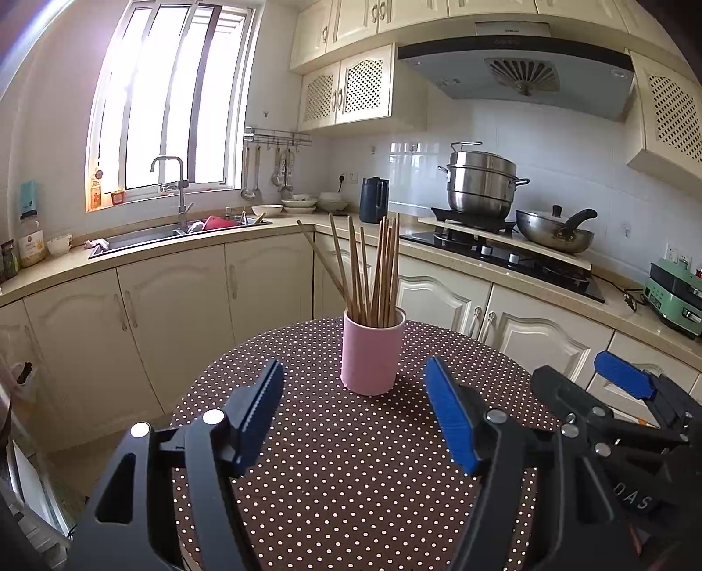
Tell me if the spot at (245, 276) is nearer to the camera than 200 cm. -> Yes
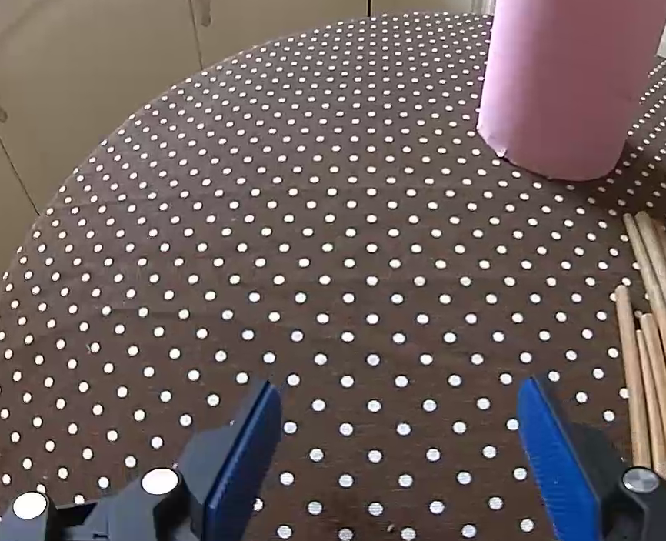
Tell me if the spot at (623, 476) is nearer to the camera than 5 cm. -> No
